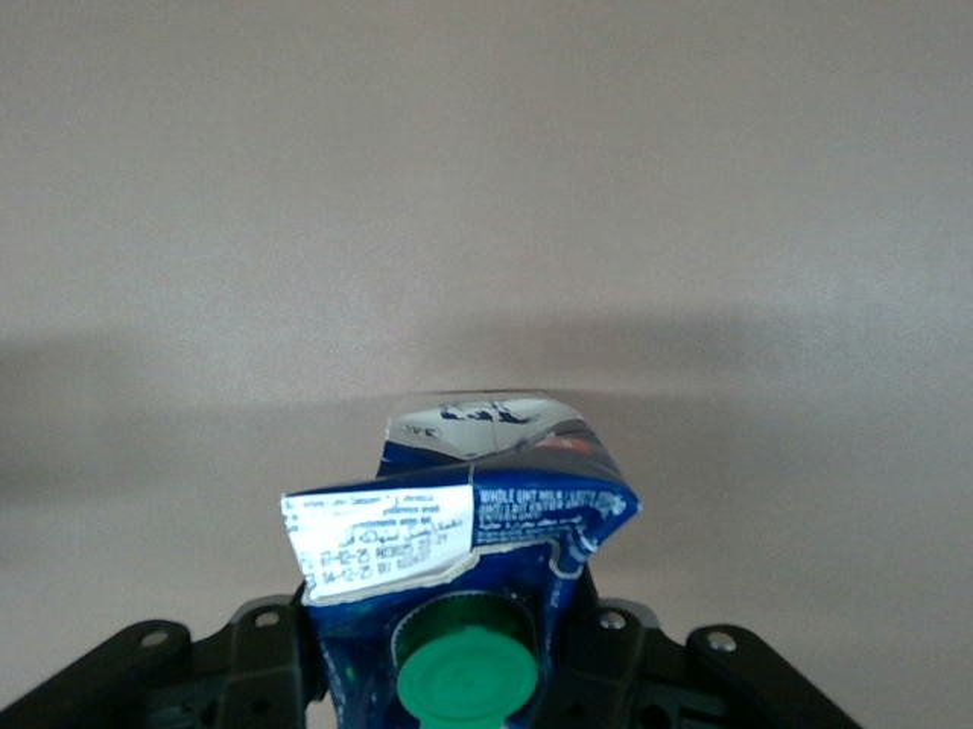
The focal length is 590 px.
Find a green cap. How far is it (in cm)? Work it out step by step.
Location: (472, 675)
Endpoints: (400, 661), (534, 661)
Apparent size = 534 - 400 = 134 px
True size ≈ 2.8 cm
Distance = focal length × true size / apparent size = 590 × 2.8 / 134 = 12.3 cm
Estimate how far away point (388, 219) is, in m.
0.295
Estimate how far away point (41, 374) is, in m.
0.297
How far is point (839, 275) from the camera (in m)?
0.300
